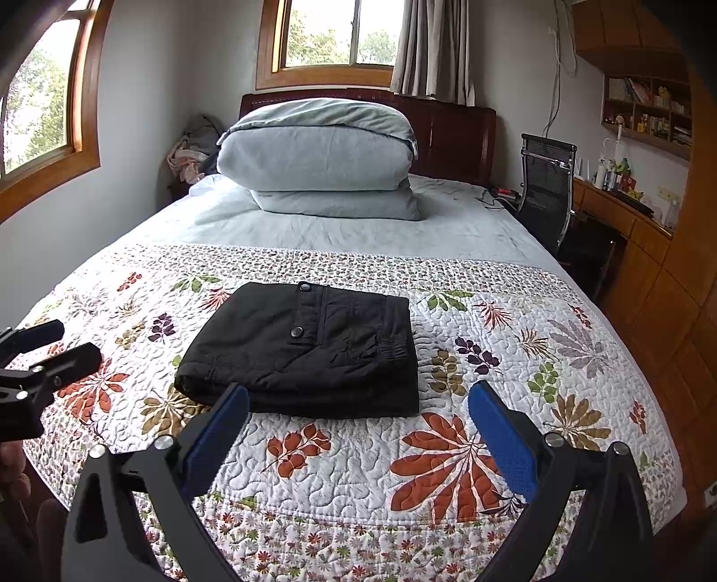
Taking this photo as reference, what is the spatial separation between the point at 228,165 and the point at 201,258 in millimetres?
413

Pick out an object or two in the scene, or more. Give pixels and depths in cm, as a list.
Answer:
- flatter pillow [335,203]: 97.4 cm

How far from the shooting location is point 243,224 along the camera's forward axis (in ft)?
3.040

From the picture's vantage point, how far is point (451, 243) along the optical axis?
2.841ft

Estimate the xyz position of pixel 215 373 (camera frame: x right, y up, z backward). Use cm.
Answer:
(-19.0, -9.0, -32.5)

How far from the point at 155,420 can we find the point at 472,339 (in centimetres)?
56.6

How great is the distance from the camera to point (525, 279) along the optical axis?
27.21 inches

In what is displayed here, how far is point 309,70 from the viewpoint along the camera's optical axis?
153.1cm

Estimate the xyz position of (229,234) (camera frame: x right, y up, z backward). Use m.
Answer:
(-0.442, 0.244, -0.854)

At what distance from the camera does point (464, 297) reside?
610 mm

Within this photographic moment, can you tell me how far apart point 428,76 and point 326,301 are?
6.088 feet

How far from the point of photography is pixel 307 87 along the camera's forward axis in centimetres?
160.1

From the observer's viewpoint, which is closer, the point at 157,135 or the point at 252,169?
the point at 252,169

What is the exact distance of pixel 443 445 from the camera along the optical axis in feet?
1.057

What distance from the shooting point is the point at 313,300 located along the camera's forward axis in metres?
0.440

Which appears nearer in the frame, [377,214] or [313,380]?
[313,380]

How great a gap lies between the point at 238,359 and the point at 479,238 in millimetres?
897

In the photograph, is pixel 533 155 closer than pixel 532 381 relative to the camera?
No
